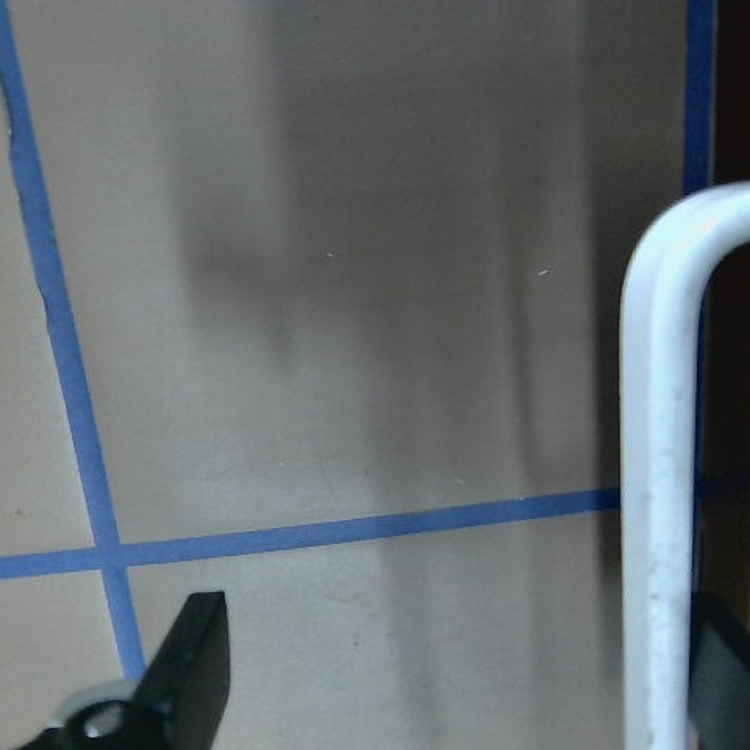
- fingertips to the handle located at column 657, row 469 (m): 0.049
